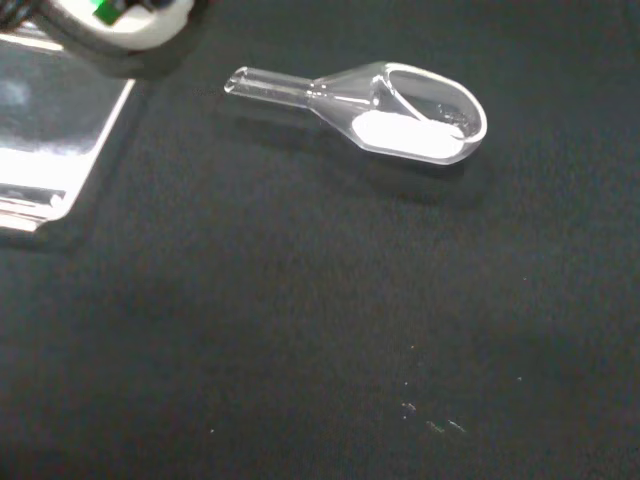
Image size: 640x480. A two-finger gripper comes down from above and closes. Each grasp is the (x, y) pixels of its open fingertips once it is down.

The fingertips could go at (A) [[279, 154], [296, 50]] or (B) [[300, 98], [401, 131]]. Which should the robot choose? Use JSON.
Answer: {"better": "A", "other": "too_narrow"}

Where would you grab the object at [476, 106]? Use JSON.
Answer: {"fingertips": [[332, 165], [337, 67]]}

